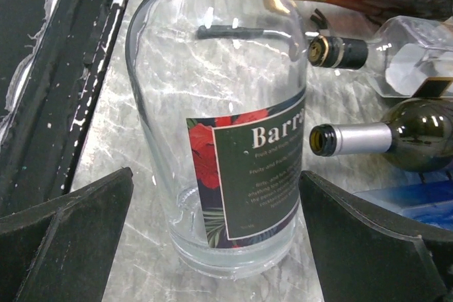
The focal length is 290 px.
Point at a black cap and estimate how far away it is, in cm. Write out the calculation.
Position in the image: (335, 52)
Edge pixels: (336, 67), (339, 37)
Size in pixels = √((339 − 336)² + (67 − 37)²) = 30 px
Physical size ≈ 2.7 cm
Distance = focal length × physical size / size in pixels = 290 × 2.7 / 30 = 26.1 cm
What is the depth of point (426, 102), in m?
0.272
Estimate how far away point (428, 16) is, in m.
0.340
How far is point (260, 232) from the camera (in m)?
0.156
